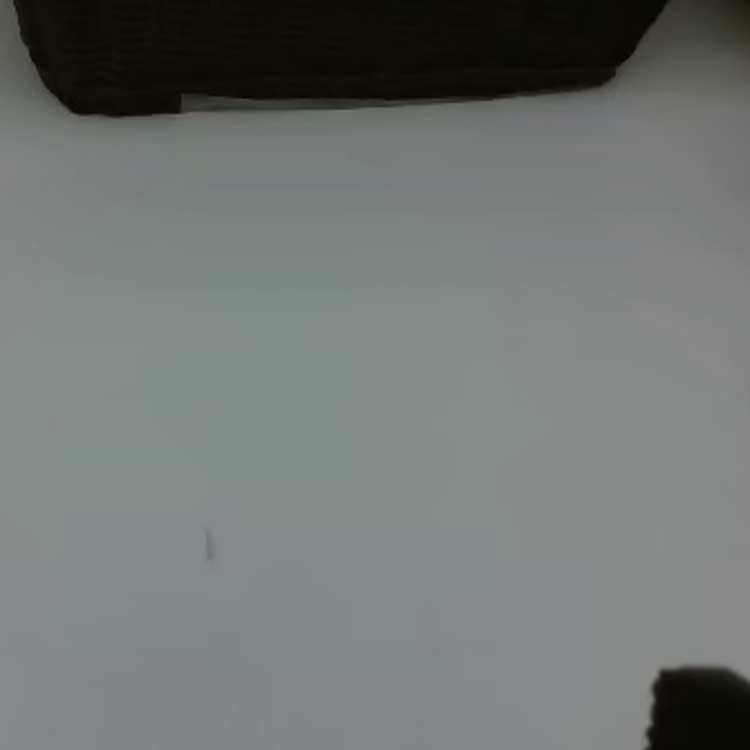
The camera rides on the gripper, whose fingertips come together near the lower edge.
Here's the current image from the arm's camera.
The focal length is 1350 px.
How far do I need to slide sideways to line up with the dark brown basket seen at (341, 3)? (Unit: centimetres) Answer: right 4.5
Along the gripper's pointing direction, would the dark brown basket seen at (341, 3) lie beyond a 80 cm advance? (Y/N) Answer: N.
